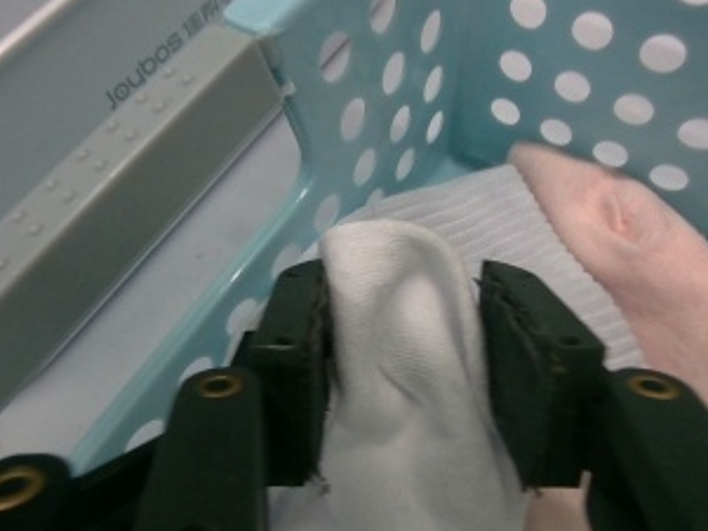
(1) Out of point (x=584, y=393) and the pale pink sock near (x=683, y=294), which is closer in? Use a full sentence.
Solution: Between point (x=584, y=393) and the pale pink sock near (x=683, y=294), the one closer to the camera is point (x=584, y=393).
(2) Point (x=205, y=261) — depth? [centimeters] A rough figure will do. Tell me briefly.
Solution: The camera sees point (x=205, y=261) at a depth of 16 centimeters.
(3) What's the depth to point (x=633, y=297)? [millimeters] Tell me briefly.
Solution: Along the camera's viewing axis, point (x=633, y=297) is 114 millimeters out.
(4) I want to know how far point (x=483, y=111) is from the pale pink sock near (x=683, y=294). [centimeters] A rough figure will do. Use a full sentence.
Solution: Measured point to point, point (x=483, y=111) and the pale pink sock near (x=683, y=294) are 7 centimeters apart.
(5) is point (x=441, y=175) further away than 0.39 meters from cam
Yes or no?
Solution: No.
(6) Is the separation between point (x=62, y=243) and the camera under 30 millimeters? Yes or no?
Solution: No.
